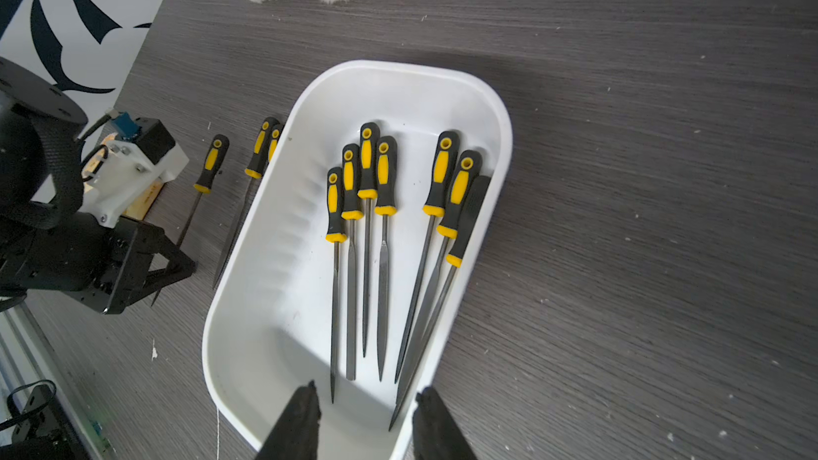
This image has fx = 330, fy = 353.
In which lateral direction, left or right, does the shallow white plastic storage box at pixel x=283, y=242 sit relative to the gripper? Left, judging by the image.
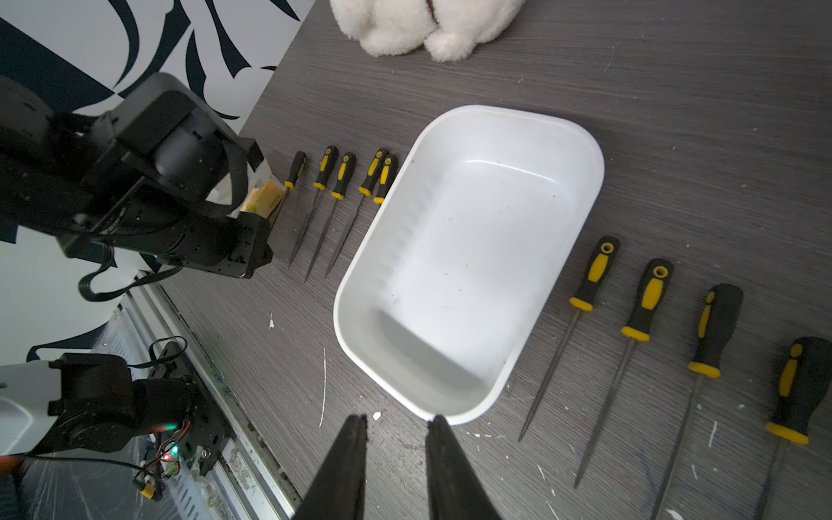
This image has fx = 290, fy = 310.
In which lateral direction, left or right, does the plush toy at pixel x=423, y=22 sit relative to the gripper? Right, judging by the image.
